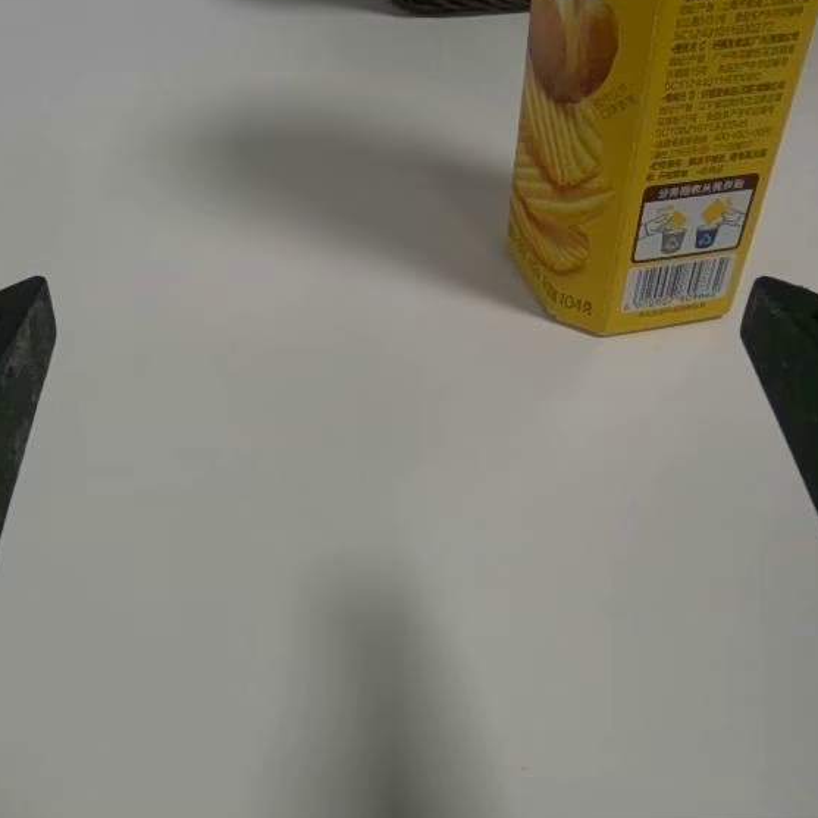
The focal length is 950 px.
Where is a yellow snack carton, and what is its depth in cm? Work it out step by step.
Position in the image: (674, 55)
Edges: (529, 42), (802, 69)
Apparent size = sqrt((802 - 529)^2 + (69 - 42)^2) = 274 px
True size: about 6.7 cm
Distance = focal length * true size / apparent size = 950 * 6.7 / 274 = 23.2 cm
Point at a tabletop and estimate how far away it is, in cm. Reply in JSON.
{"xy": [265, 451], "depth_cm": 24.9}
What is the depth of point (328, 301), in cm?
29.4
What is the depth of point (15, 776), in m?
0.186
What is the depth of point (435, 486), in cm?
23.8
